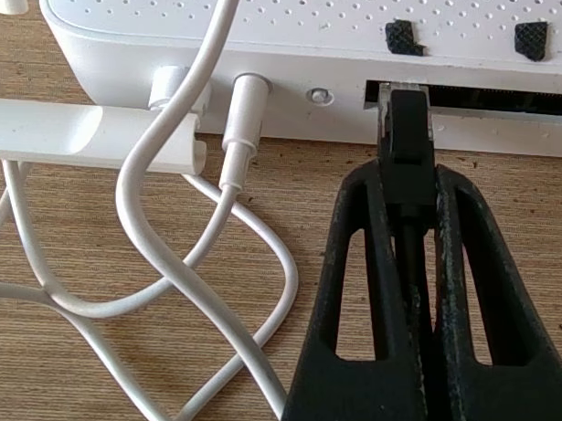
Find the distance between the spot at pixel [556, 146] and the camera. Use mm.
150
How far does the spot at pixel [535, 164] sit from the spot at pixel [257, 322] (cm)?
8.5
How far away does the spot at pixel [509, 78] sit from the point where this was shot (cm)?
13.2
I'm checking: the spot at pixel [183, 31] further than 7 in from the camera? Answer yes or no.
No
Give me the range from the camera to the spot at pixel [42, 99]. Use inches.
6.9
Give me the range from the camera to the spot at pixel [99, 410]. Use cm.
13.2
